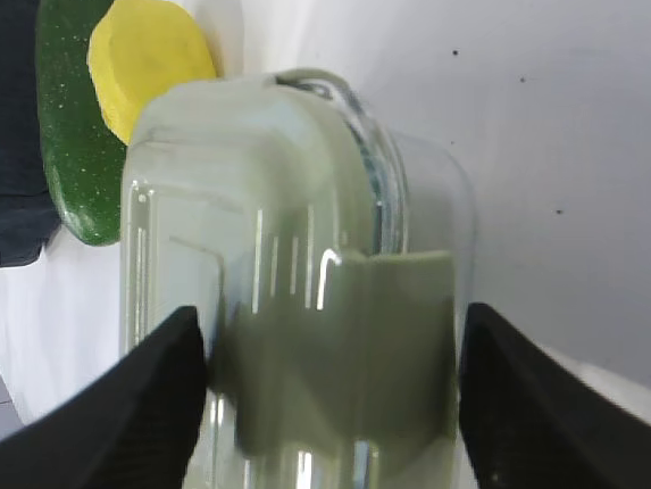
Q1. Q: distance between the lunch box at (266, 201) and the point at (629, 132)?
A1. Around 75 millimeters

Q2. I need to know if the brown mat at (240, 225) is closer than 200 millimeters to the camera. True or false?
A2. I'd need a view that shows the brown mat, and this one doesn't.

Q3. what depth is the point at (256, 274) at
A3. Around 109 millimeters

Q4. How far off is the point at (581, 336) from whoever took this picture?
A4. Around 123 millimeters

